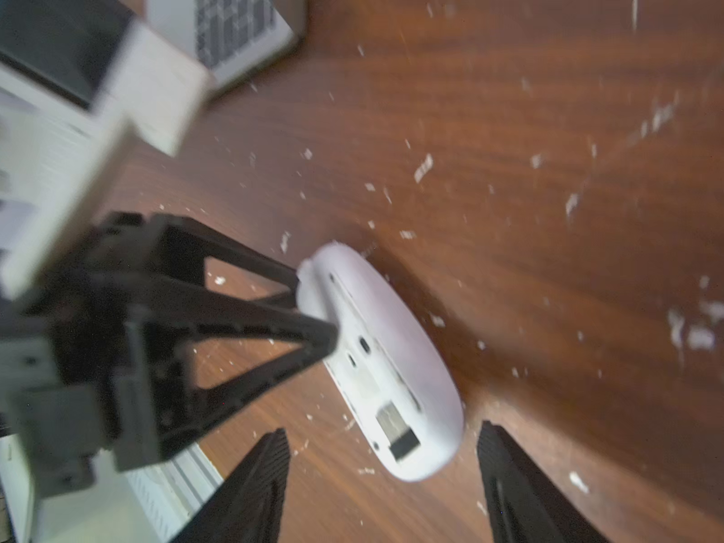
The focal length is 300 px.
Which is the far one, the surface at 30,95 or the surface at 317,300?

The surface at 317,300

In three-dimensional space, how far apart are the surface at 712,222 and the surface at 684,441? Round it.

Approximately 0.07 m

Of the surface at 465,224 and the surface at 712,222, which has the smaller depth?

The surface at 712,222

